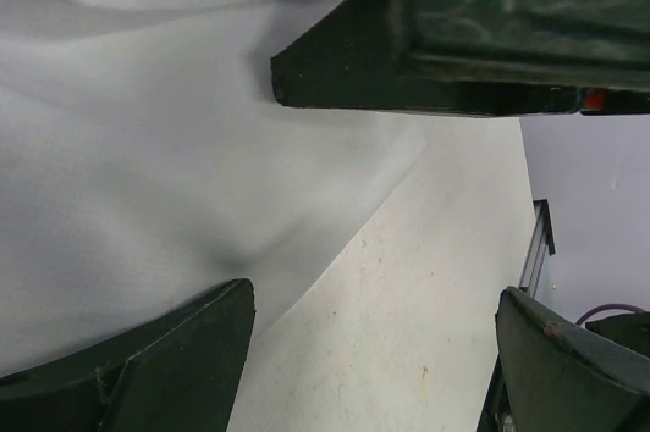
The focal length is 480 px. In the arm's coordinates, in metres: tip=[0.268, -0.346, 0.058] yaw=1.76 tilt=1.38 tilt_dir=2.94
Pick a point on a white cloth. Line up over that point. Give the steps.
White cloth: at (159, 181)
Spot straight below the gripper: (262, 300)
Error right in the picture: about -0.048 m
Error up in the picture: about 0.027 m
Picture right, in the arm's axes = (cos(yaw), sin(yaw)) = (cos(1.76), sin(1.76)) = (-0.188, 0.982)
Picture up, in the arm's axes = (-sin(yaw), cos(yaw)) = (-0.982, -0.188)
Move = error right * picture right + error up * picture up = -0.048 * (-0.188, 0.982) + 0.027 * (-0.982, -0.188) = (-0.017, -0.052) m
Goal = tip + move = (0.268, -0.346) + (-0.017, -0.052) = (0.251, -0.398) m
Distance to move = sqrt((-0.017)^2 + (-0.052)^2) = 0.055 m
Already lined up (within 0.02 m)? 0.055 >= 0.02, so no
